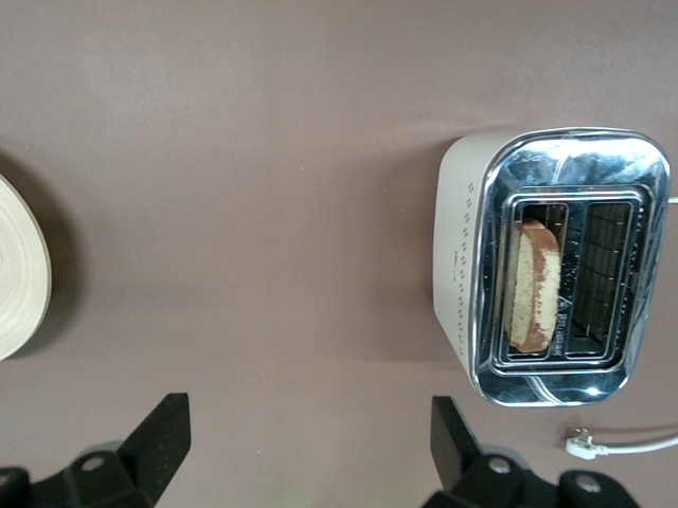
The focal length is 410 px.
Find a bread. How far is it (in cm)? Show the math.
Position in the image: (533, 312)
Opposite edges: (531, 352), (538, 222)
Size in the image = √((538 − 531)² + (352 − 222)²) = 130 px
Real size ≈ 10.8 cm
Depth = focal length × real size ÷ size in the image = 410 × 10.8 ÷ 130 = 34.1 cm
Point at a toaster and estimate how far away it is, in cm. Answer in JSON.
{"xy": [591, 185], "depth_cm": 31.6}
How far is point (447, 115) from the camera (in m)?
0.476
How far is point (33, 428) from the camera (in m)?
0.589
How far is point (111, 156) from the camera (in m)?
0.486
